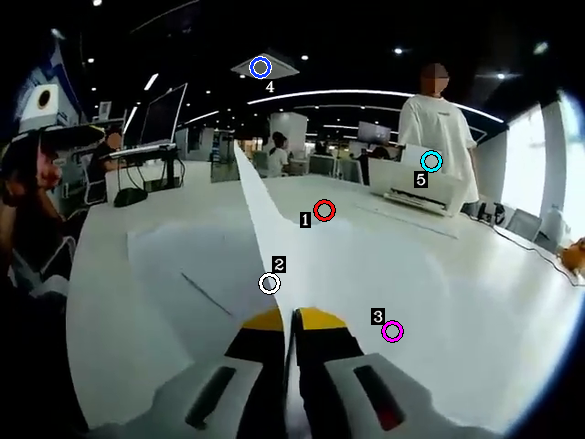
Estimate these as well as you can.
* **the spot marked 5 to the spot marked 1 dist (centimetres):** 76.4
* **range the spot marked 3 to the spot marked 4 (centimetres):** 357.4
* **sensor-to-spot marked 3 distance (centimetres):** 11.3
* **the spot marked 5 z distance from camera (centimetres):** 74.6
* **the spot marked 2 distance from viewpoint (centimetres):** 16.3
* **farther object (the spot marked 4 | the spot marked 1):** spot marked 4
